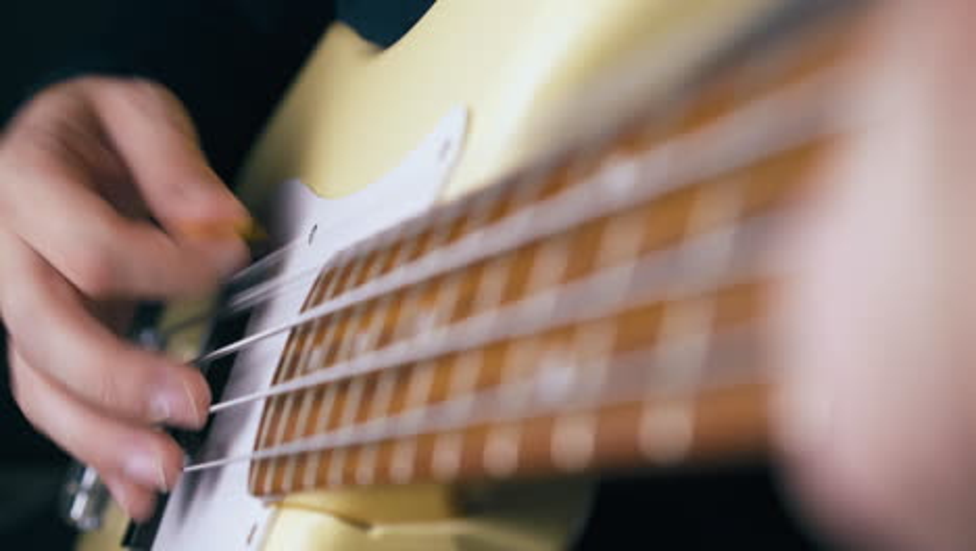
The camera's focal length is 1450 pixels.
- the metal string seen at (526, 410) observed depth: 31.4 cm
